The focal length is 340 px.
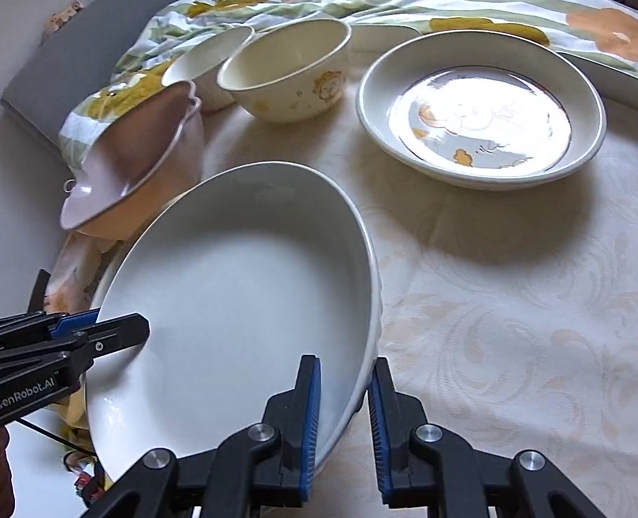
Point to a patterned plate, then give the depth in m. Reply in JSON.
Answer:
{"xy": [483, 114], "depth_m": 0.211}

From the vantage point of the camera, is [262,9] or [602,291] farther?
[262,9]

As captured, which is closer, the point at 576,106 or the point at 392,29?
the point at 576,106

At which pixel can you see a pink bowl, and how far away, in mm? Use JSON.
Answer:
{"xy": [139, 163], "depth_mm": 315}

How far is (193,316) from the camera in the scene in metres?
0.183

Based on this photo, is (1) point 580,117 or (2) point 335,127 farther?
(2) point 335,127

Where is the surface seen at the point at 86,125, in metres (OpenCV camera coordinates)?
(-0.628, -0.368, 0.708)

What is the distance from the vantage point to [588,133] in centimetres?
15.9

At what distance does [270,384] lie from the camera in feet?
0.486

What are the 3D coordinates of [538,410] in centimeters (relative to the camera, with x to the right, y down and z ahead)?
(10.3, 7.0, 12.5)

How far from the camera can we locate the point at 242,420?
0.474 feet

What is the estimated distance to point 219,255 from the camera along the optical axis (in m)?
0.188

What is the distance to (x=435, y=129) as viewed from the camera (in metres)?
0.218

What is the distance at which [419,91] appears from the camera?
241mm

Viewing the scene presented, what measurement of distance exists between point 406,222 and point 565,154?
0.123 m

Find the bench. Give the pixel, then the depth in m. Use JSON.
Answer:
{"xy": [533, 319], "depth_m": 0.145}

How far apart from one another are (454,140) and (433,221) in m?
0.068

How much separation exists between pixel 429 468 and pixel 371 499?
9.4 centimetres

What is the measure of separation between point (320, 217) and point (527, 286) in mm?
112

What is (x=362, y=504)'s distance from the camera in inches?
5.15
